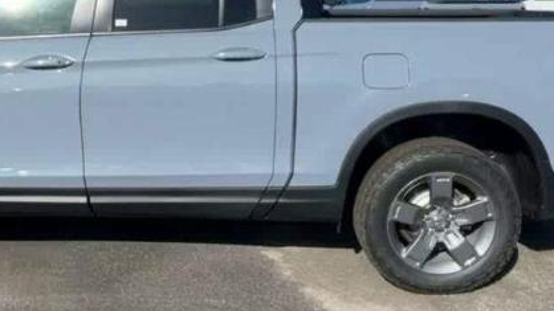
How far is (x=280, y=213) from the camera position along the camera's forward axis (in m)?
3.75

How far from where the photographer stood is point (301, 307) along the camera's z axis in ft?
12.0

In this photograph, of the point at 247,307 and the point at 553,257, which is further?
the point at 553,257

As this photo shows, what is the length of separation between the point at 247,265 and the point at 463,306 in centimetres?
114

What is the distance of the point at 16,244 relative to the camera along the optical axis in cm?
428

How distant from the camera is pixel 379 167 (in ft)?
12.2

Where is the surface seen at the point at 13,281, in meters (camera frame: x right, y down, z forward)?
(-1.43, 0.69, 3.77)

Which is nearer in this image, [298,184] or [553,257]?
[298,184]

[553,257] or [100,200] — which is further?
[553,257]

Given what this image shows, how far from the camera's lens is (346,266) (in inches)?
165

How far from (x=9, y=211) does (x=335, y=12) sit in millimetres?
2083

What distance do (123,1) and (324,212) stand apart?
1489 mm

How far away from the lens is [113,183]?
360cm

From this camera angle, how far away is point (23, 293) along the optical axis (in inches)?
143

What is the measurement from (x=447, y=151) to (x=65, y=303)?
6.72 feet

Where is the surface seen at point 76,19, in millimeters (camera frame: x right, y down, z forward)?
(-1030, -699, 3514)

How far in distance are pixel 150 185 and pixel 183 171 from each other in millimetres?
190

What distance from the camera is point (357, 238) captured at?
167 inches

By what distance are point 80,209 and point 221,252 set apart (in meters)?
0.99

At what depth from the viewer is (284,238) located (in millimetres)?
4592

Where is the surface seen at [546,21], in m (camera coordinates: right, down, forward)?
(1.29, -0.66, 3.70)
